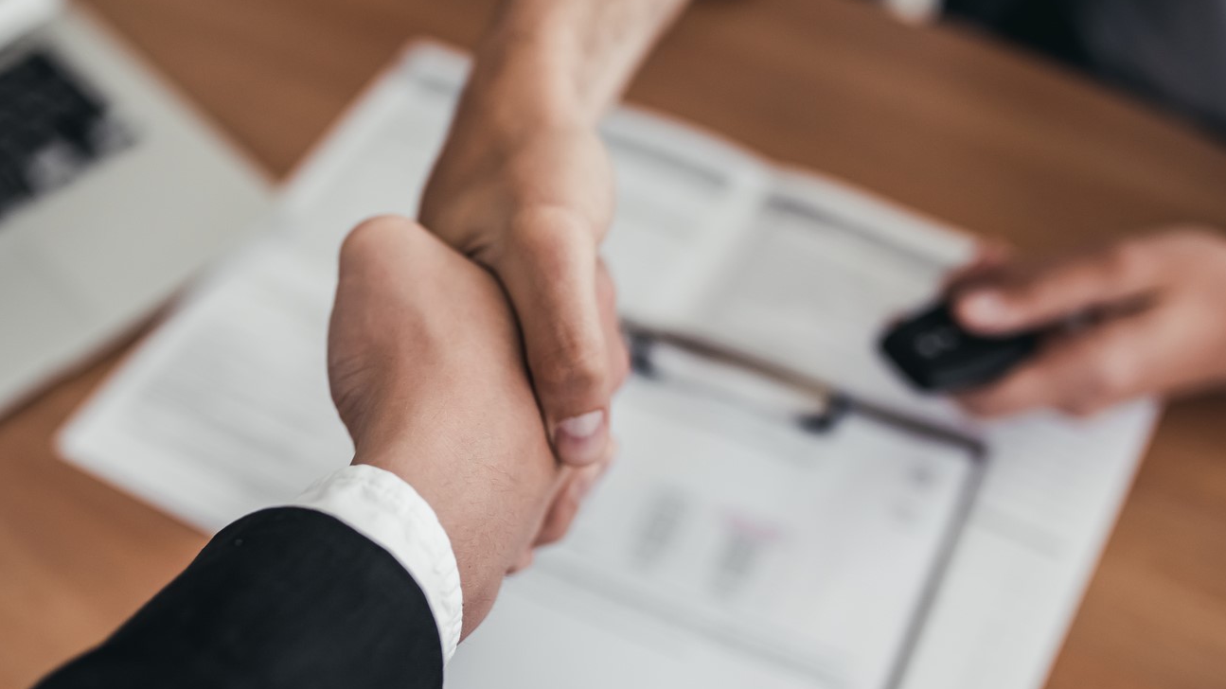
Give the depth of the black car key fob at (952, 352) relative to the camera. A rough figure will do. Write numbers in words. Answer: fifty-three centimetres
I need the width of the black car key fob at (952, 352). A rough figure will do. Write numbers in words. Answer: four centimetres
